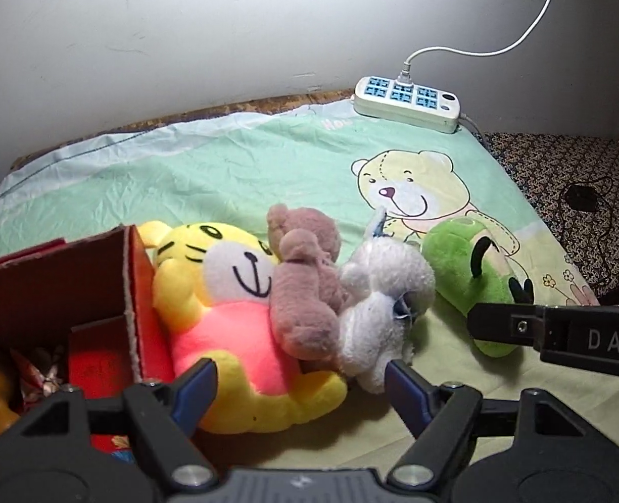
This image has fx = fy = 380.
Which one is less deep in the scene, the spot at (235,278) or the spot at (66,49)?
spot at (235,278)
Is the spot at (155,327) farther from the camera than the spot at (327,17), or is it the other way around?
spot at (327,17)
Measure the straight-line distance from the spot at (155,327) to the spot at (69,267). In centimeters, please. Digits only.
8.2
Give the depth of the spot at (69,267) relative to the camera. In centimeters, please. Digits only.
22.3
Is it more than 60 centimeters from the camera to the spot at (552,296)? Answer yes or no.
No
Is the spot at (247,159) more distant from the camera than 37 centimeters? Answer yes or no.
Yes
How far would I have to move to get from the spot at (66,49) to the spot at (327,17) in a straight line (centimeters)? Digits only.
41.9
